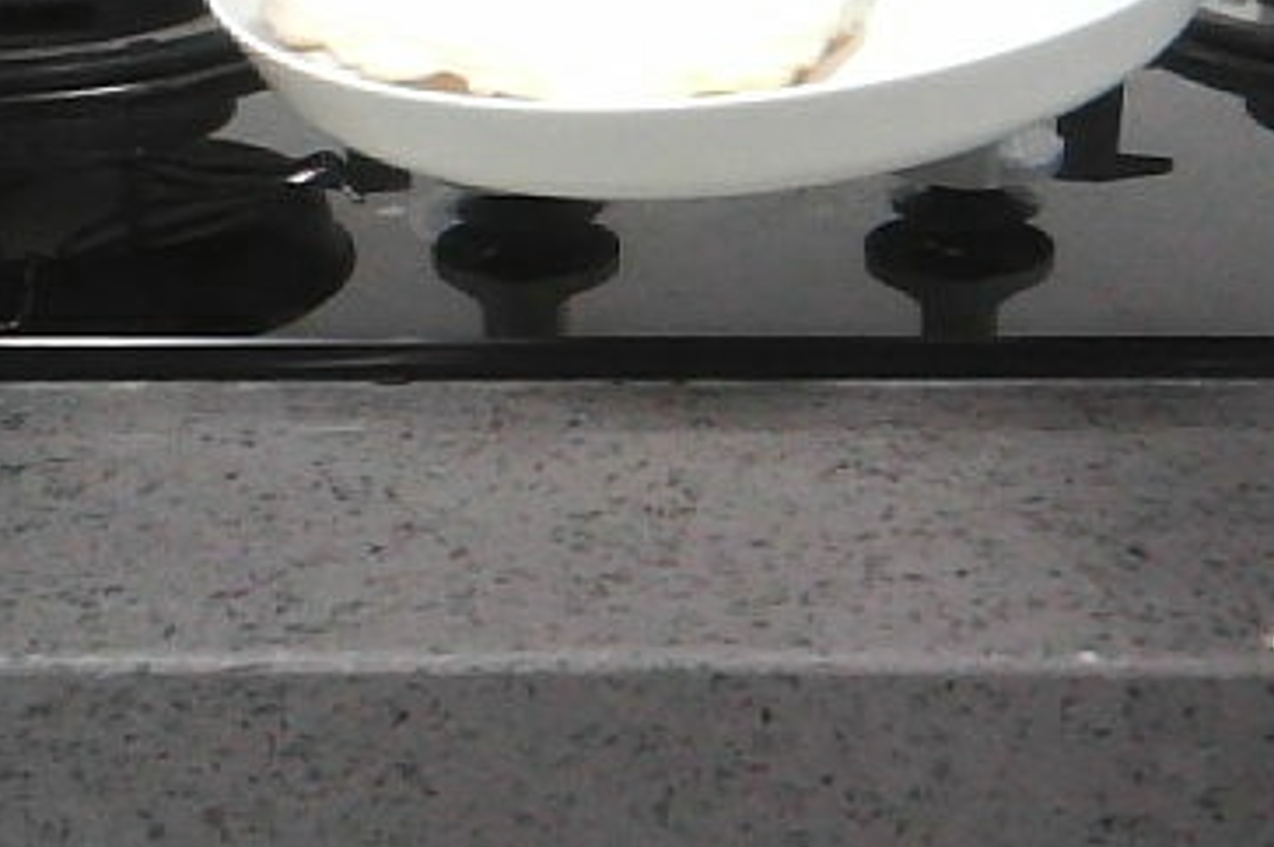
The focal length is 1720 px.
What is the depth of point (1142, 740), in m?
0.236
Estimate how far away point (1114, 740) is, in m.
0.236
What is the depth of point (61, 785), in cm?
24.2
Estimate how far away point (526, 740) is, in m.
0.237
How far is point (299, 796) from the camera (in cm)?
24.1
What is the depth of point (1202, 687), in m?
0.233
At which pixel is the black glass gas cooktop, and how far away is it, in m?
(19, 120), 0.450 m
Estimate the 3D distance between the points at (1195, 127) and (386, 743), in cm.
66.5
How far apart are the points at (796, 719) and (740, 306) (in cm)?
63.3
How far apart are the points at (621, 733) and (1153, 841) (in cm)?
7.7
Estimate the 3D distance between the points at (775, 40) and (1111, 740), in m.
0.118
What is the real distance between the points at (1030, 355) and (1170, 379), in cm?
2.5
